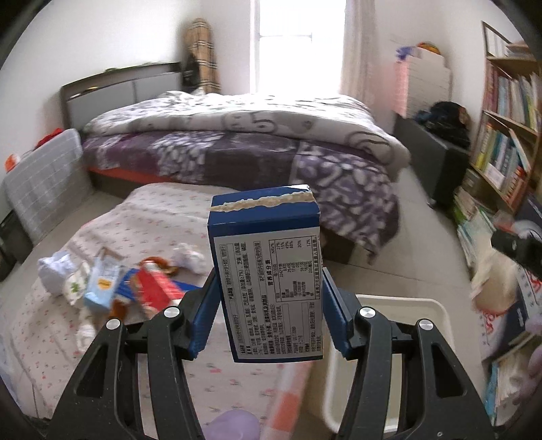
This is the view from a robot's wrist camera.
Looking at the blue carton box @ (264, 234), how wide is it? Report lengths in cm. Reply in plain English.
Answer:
In reality, the blue carton box @ (264, 234) is 5.2 cm wide.
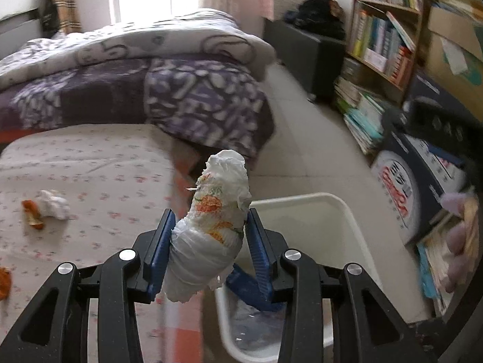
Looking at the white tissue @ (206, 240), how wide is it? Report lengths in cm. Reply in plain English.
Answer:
In reality, the white tissue @ (206, 240) is 3.4 cm wide.
